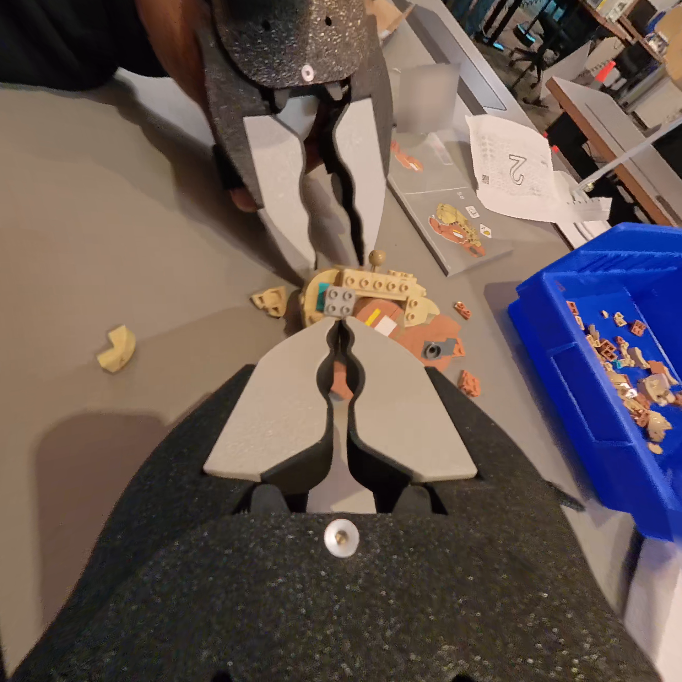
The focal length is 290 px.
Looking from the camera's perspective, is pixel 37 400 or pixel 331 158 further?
pixel 331 158

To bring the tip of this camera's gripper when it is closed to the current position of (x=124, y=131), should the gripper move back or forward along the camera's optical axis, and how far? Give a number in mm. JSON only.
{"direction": "forward", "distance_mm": 50}

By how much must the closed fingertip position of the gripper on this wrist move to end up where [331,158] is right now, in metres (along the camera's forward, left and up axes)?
(0.027, 0.005, 0.099)

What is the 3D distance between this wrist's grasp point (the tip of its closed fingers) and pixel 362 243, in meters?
0.07

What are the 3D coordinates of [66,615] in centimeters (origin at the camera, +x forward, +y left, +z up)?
(4.4, 4.2, -4.2)

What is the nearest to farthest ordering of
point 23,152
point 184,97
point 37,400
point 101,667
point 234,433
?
point 101,667 < point 234,433 < point 37,400 < point 23,152 < point 184,97

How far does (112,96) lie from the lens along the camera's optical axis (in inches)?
7.90

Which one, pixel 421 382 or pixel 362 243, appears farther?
pixel 362 243

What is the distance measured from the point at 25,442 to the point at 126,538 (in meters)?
0.12

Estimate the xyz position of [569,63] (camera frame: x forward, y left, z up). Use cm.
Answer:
(291.7, -233.0, 282.6)

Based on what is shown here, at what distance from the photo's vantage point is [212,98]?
132 mm

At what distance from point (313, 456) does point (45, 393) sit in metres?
0.14

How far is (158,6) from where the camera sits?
145 mm

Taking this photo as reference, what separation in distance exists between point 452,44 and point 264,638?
2.578ft

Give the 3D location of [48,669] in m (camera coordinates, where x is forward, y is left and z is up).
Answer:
(0.039, 0.040, -0.045)

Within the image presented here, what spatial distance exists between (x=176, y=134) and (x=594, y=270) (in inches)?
14.68

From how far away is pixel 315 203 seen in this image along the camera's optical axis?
0.24 metres

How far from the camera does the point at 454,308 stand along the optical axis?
0.26 m

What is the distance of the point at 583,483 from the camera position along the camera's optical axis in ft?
0.78

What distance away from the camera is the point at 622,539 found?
0.757 ft

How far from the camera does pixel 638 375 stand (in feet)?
1.09

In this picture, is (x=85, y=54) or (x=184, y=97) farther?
(x=184, y=97)

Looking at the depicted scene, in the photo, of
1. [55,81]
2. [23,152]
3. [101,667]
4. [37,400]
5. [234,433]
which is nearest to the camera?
[101,667]

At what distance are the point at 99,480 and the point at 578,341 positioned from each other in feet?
1.02

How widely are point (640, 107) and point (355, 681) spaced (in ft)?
23.29

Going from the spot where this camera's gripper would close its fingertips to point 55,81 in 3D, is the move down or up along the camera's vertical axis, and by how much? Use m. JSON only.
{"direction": "up", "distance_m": 0.161}

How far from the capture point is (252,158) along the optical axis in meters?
0.15
